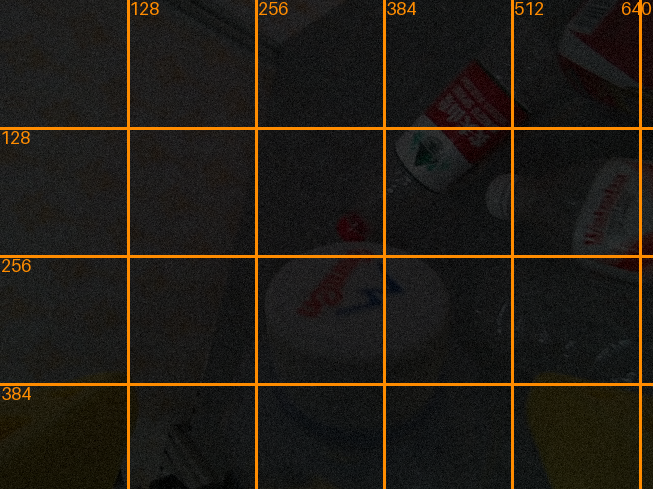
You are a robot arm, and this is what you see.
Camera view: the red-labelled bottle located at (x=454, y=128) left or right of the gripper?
right
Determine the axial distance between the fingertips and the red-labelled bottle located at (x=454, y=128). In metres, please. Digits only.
0.235
